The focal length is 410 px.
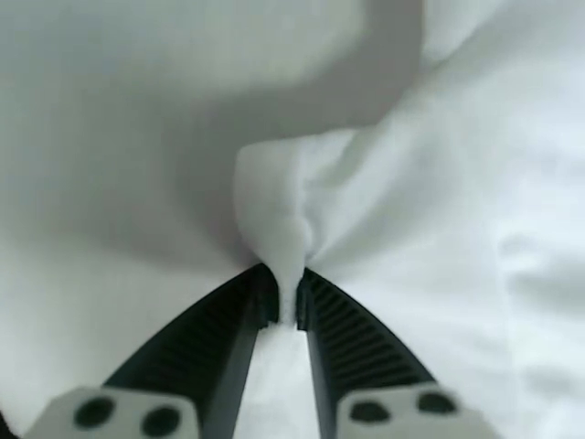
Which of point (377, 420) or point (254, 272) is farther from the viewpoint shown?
point (254, 272)

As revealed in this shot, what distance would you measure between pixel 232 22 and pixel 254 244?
6.0 cm

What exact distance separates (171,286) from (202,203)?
0.029m

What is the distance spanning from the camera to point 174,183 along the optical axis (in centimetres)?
10.9

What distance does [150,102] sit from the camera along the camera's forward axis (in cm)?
10.1

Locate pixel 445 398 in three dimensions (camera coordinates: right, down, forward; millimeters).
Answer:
(27, 33, 76)

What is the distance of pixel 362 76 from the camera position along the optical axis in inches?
3.82

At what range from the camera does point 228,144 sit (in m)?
0.105

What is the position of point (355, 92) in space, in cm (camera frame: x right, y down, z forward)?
(1.3, -3.0, 9.9)

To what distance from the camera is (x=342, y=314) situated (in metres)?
0.109

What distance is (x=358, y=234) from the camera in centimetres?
12.6

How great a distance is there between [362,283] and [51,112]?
0.325 feet

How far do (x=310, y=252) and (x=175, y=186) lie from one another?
0.148 feet

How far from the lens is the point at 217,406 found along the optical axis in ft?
0.269

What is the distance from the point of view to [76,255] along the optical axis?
0.119m

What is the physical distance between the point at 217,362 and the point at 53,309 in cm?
6.9

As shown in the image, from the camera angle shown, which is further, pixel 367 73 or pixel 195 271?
pixel 195 271

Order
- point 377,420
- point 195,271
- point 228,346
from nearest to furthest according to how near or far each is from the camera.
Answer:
point 377,420
point 228,346
point 195,271

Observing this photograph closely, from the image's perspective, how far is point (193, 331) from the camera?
10.0 centimetres

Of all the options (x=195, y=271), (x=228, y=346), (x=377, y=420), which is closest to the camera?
(x=377, y=420)

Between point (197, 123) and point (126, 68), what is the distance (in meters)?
0.020

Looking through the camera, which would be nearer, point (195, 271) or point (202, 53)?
point (202, 53)

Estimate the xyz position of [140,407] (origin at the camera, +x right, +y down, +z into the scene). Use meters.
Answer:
(-0.028, 0.033, 0.072)
